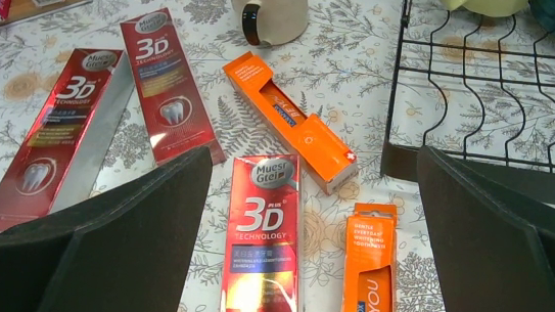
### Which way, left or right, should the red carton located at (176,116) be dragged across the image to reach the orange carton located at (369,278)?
Right.

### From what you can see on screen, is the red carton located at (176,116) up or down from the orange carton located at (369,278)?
Up.

